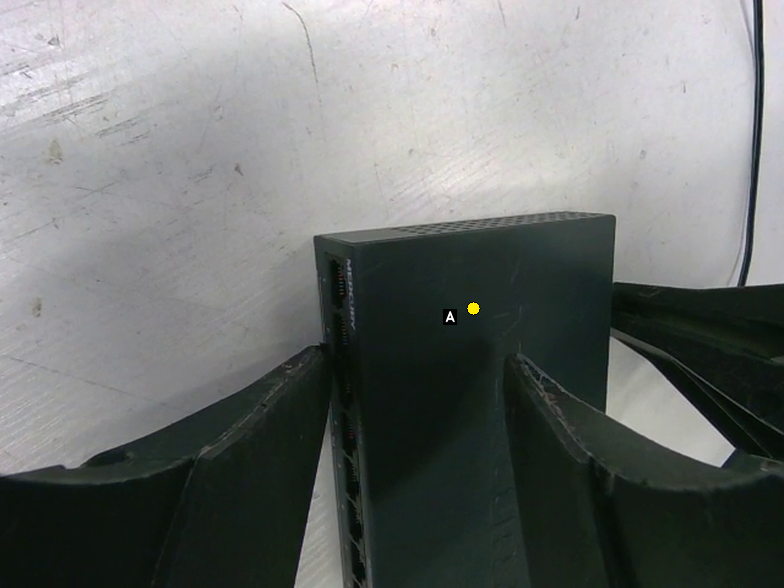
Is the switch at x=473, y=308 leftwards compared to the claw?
no
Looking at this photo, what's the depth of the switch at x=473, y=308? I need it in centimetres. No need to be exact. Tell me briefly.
Its depth is about 15 cm.
